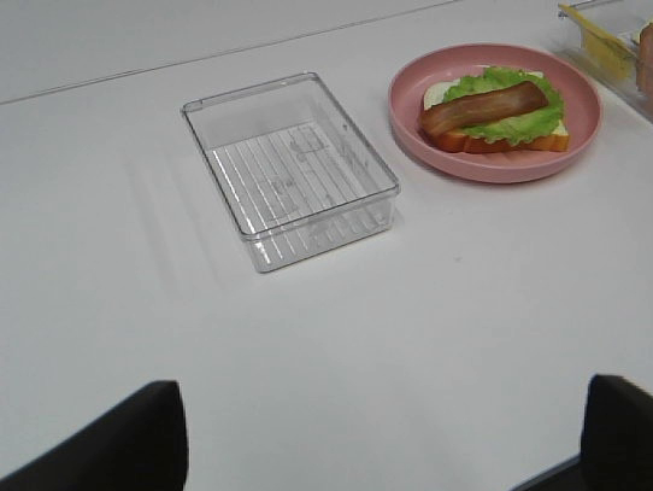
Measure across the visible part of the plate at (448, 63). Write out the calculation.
Physical size ≈ 20.2 cm
Opposite edges: (389, 113), (600, 113)
Size in pixels = 600 − 389 = 211 px
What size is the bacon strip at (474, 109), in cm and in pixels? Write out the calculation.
Physical size ≈ 12.0 cm
Opposite edges: (421, 123), (542, 92)
Size in pixels = √((542 − 421)² + (123 − 92)²) = 125 px
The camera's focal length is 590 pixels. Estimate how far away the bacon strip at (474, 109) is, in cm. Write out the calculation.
Distance = focal length × physical size ÷ size in pixels = 590 × 12.0 ÷ 125 = 56.6 cm
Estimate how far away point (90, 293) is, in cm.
46.3
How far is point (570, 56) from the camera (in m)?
0.687
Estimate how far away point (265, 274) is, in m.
0.475
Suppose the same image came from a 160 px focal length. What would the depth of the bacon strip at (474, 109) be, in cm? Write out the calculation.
Distance = focal length × physical size ÷ size in pixels = 160 × 12.0 ÷ 125 = 15.4 cm
